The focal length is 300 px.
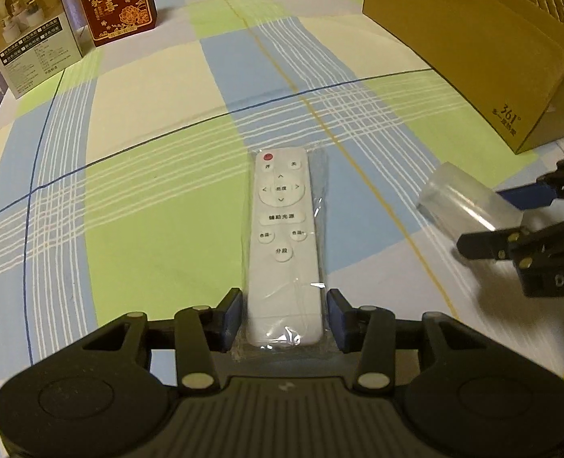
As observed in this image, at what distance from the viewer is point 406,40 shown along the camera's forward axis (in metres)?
0.33

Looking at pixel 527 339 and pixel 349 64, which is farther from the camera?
pixel 349 64

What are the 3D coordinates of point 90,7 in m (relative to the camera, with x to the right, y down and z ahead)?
(-0.288, -0.326, 0.284)

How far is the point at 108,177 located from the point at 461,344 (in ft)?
0.87

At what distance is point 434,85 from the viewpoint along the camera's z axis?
0.29m

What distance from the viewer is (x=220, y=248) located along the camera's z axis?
19.4 centimetres

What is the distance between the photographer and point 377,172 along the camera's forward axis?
0.736 ft

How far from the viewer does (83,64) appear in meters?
0.33

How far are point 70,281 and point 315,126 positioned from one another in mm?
234

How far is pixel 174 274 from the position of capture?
18.5 cm

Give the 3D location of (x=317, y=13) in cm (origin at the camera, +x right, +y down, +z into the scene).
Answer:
(5.3, -32.9, 37.3)

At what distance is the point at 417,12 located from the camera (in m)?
0.28

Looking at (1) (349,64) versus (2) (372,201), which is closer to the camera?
(2) (372,201)

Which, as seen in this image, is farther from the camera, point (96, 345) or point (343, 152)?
point (343, 152)

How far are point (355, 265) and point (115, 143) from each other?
23.3cm

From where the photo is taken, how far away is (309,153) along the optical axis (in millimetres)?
234

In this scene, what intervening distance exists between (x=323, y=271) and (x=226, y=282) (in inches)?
2.37

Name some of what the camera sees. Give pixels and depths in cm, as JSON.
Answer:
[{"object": "remote", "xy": [283, 247], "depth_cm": 16.6}, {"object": "table", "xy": [151, 215], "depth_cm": 20.7}]
